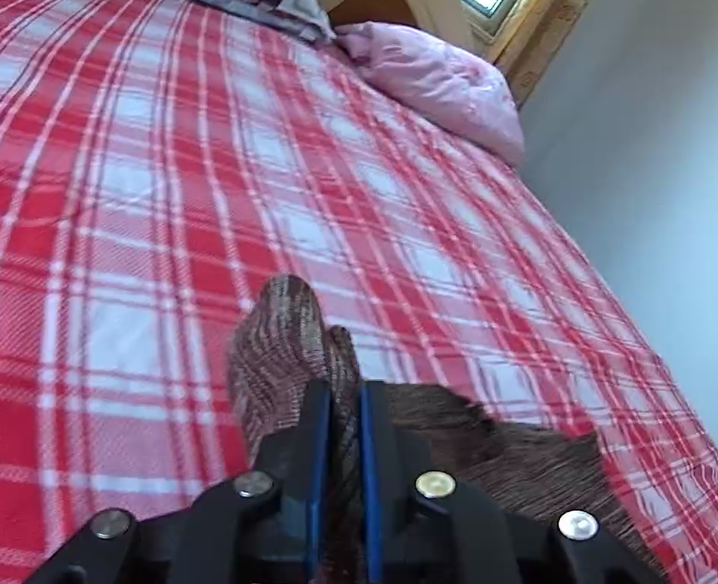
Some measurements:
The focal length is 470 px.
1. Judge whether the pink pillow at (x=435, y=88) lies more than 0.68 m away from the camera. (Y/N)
Y
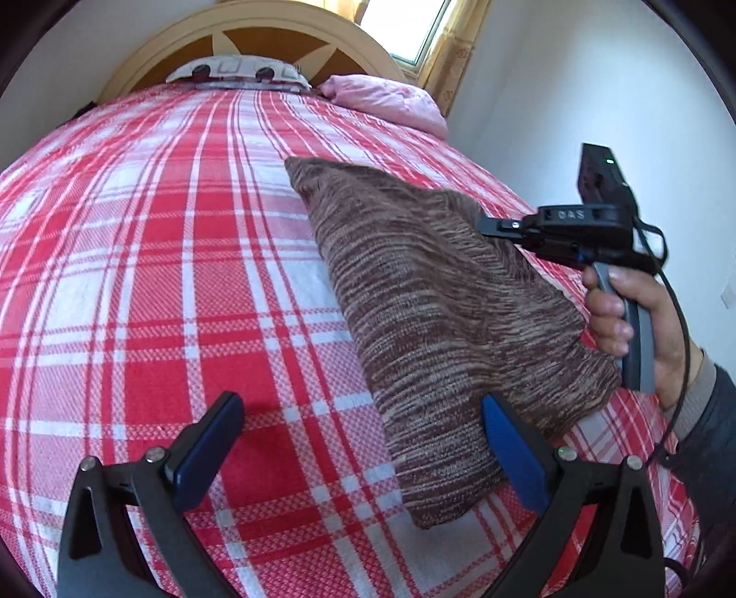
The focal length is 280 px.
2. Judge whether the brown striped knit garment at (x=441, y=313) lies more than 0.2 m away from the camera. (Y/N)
N
